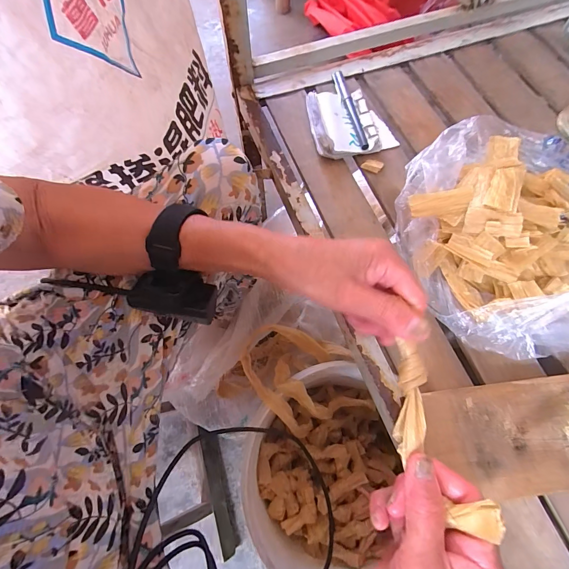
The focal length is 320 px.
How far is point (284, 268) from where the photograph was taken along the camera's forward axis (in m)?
0.22

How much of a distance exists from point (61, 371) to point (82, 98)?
0.770 feet

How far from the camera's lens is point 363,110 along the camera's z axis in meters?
0.43

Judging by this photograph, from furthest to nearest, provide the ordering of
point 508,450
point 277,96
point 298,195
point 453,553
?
1. point 277,96
2. point 298,195
3. point 508,450
4. point 453,553

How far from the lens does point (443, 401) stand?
28.0cm

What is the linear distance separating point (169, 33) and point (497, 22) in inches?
19.70

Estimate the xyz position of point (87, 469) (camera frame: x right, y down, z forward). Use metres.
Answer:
(-0.154, 0.145, 0.250)

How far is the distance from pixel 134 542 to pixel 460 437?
284 mm

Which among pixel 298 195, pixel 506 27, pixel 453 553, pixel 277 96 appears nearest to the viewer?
pixel 453 553

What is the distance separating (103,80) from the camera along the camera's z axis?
27.0cm

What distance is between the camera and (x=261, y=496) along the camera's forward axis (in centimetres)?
42.9

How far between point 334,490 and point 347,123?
0.49 metres

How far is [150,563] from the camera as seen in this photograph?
0.877 feet

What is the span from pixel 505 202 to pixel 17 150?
458mm

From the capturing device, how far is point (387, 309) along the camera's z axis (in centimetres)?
21.2

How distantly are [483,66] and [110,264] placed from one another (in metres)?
0.57

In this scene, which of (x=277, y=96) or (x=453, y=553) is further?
(x=277, y=96)

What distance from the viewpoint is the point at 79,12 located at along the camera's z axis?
241 mm

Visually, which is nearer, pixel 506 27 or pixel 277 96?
pixel 277 96

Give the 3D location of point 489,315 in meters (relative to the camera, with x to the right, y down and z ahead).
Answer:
(0.191, 0.029, 0.298)

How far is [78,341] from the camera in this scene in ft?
0.93

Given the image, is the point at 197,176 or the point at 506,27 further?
the point at 506,27

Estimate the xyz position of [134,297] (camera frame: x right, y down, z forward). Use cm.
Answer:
(-12.6, 1.1, 27.0)
